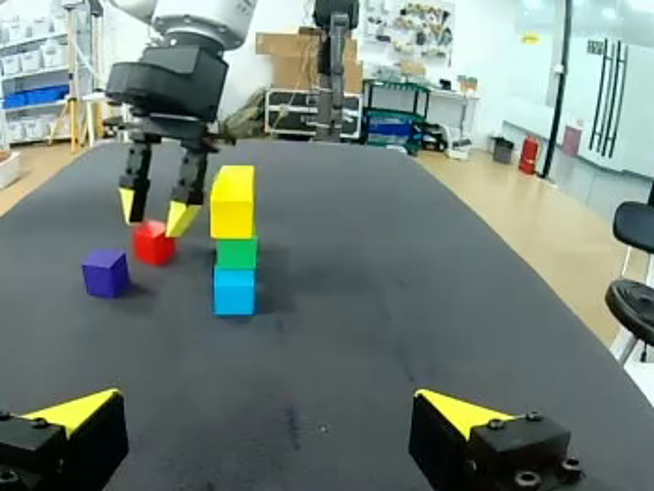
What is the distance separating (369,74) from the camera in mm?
4413

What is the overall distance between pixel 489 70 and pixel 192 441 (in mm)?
5563

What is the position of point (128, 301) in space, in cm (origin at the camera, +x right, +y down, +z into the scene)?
(-16.2, 4.6, 29.5)

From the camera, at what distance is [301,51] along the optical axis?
11.796 ft

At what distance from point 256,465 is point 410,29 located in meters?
5.113

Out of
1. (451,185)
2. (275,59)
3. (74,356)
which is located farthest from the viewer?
(275,59)

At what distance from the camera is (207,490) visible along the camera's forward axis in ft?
0.547

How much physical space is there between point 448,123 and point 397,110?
76.6 centimetres

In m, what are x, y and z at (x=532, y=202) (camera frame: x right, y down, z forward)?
(1.935, -0.409, 3.351)

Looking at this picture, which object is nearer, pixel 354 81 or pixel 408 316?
pixel 408 316

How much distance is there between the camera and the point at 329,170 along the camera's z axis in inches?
26.48

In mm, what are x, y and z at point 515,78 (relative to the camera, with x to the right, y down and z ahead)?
(2620, -2260, 4633)

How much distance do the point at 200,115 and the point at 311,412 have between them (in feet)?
0.874

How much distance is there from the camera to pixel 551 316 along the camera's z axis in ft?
1.119

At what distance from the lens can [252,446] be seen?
0.196 metres

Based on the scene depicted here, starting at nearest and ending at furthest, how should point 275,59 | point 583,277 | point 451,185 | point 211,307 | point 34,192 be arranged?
point 211,307 < point 34,192 < point 583,277 < point 451,185 < point 275,59

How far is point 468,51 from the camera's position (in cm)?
452.0

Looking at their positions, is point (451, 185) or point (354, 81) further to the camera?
point (354, 81)

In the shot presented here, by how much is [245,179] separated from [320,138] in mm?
2656

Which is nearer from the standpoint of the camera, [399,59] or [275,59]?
[275,59]

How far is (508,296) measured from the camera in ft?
1.208

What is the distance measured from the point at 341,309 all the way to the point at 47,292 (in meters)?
0.259

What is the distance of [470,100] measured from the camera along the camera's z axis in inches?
183.31
